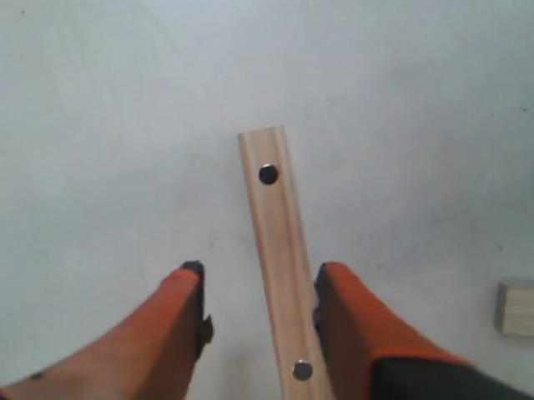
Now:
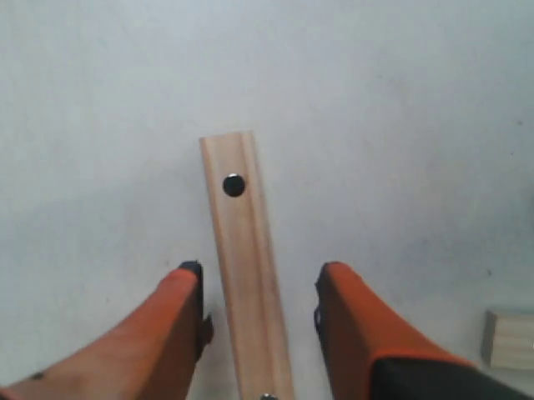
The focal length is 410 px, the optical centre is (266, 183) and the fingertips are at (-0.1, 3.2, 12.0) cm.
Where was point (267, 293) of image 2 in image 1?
[299, 270]
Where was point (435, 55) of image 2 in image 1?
[442, 51]
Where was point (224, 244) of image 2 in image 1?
[260, 227]
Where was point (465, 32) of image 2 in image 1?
[469, 30]
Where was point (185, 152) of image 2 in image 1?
[224, 146]
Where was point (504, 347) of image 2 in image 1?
[516, 315]
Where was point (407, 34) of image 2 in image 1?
[417, 33]
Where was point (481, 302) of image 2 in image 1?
[493, 275]
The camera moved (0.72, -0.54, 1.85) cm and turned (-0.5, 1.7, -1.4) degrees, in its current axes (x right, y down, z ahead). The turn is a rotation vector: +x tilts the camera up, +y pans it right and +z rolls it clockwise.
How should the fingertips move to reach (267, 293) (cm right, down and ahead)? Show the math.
Match in image 1: (299, 270)
Lens distortion: small
With the camera's turn undone = (299, 270) rotated by (0.5, -1.7, 1.4) degrees = (285, 267)
Parallax in y = 267 - 293 = -26 px
Pixels from centre = 267 - 183 = 84 px
Depth = (focal length × move down - pixels from centre × move ahead) / parallax = (410 × (-0.54) - 84 × 1.85) / (-26) = (-221.4 - 155.4) / (-26) = -376.8 / (-26) = 14.5 cm
Right of the camera = (x - centre x) × depth / focal length = (267 - 266) × 14.5 / 410 = 0.0 cm
Down from the camera = (y - centre y) × depth / focal length = (293 - 183) × 14.5 / 410 = 3.9 cm
From the fingertips = (right, down, depth) - fingertips = (0.0, 3.9, 14.5) - (-0.1, 3.2, 12.0) = (0.1, 0.7, 2.5) cm
Would closing now pinch that exact spot? no
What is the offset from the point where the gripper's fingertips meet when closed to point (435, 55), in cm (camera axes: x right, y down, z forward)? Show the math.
Match in image 1: (442, 51)
Lens distortion: small
With the camera's turn undone = (442, 51) rotated by (0.5, -1.7, 1.4) degrees = (431, 53)
Parallax in x = 431 - 435 = -4 px, too small to triangulate
Estimated depth ≈ 14.2 cm
Right of the camera = (x - centre x) × depth / focal length = (435 - 266) × 14.2 / 410 = 5.9 cm
Down from the camera = (y - centre y) × depth / focal length = (55 - 183) × 14.2 / 410 = -4.4 cm
From the fingertips = (right, down, depth) - fingertips = (5.9, -4.4, 14.2) - (-0.1, 3.2, 12.0) = (6.0, -7.6, 2.2) cm
Would closing now pinch that exact spot? no
